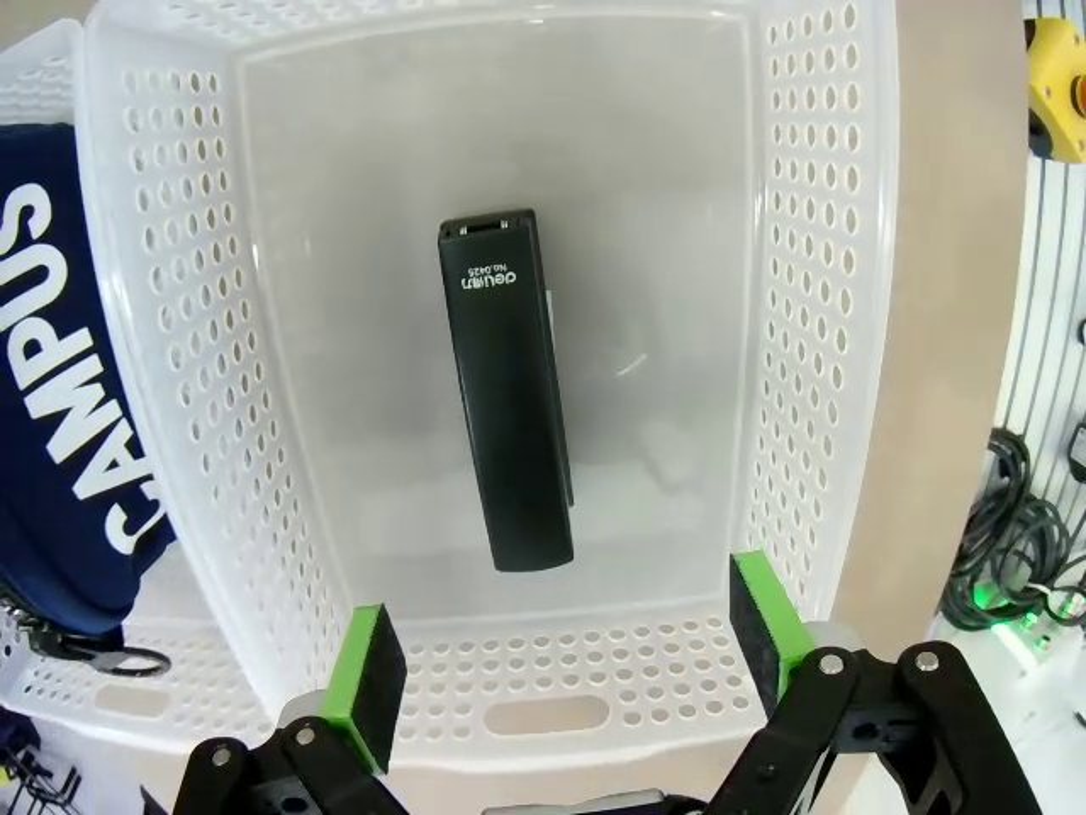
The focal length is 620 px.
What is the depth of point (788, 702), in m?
0.086
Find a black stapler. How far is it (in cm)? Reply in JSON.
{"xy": [504, 387], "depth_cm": 18.5}
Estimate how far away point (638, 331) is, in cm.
22.7
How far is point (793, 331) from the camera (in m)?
0.200
